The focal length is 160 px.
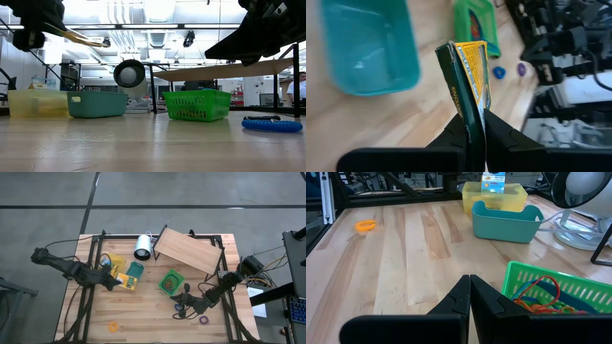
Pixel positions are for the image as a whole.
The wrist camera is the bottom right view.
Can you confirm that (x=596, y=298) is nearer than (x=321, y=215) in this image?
Yes

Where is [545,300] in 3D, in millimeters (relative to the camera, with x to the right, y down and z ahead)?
(123, 62, 217)

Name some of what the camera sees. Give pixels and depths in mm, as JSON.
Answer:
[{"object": "small packet", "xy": [493, 183], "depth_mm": 498}]

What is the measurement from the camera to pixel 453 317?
0.035 metres

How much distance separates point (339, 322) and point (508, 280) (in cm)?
22.4

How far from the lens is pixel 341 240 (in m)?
0.351

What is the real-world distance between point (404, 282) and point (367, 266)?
8.6cm

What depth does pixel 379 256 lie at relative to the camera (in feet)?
1.008

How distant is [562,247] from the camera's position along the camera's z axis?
34.7cm

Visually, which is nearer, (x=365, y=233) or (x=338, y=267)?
(x=338, y=267)

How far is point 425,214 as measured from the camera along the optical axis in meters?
0.474

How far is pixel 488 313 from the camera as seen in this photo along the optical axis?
66mm

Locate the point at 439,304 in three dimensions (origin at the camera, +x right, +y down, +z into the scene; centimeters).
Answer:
(-0.8, 2.0, 6.5)

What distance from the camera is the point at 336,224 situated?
0.410 metres

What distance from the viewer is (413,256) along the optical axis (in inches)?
12.26

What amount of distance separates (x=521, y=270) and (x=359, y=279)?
0.258 metres

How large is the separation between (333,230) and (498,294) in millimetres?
458

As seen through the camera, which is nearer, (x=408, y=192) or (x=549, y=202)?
(x=408, y=192)
